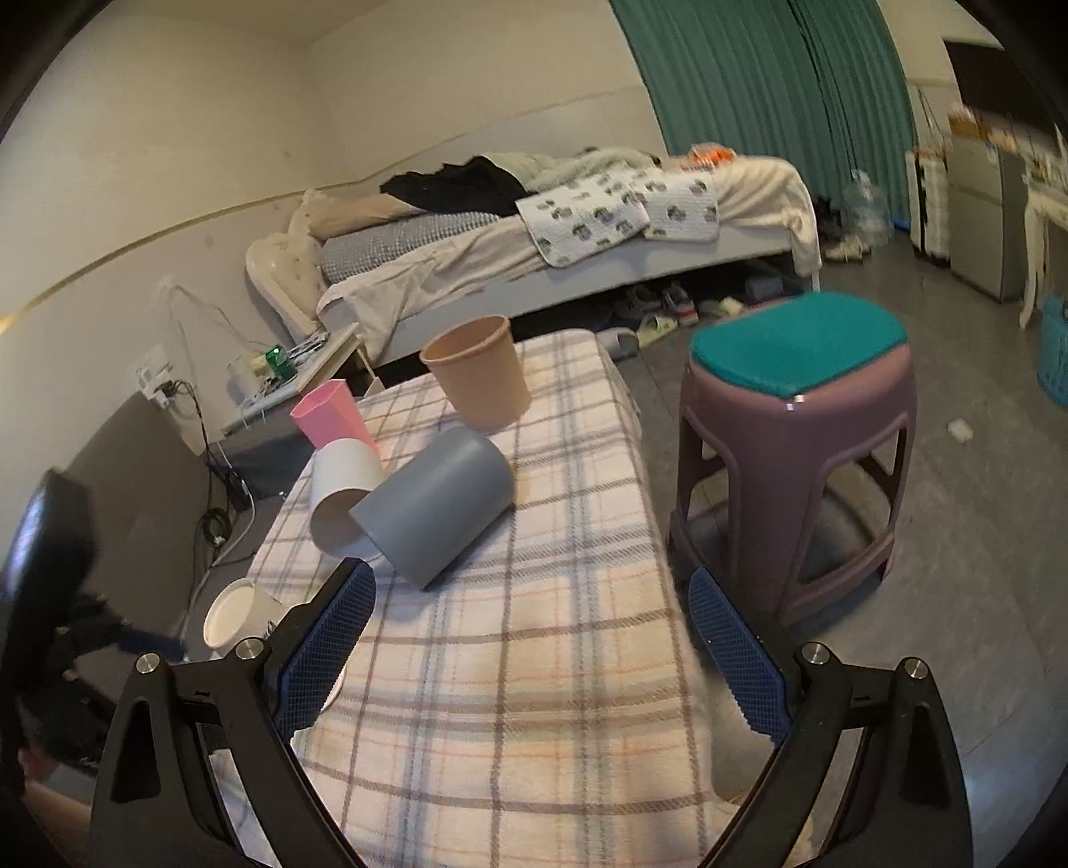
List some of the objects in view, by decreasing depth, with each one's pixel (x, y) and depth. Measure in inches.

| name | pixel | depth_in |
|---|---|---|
| bed | [398, 304] | 55.0 |
| teal seat cushion | [792, 348] | 16.0 |
| purple plastic stool | [778, 455] | 15.0 |
| pink plastic cup | [330, 412] | 14.4 |
| beige plastic bin | [476, 364] | 13.7 |
| white paper cup | [344, 471] | 11.6 |
| gray cylindrical bin | [426, 513] | 9.6 |

